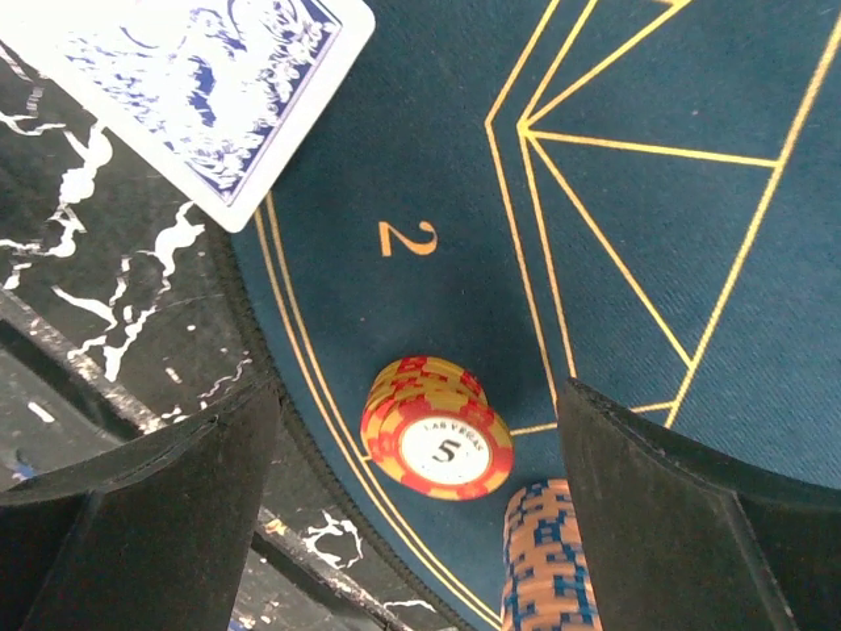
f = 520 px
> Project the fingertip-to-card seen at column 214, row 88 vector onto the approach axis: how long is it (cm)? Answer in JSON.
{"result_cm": 3.1}
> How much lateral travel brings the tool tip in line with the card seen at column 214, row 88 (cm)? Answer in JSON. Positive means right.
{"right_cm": -4.4}
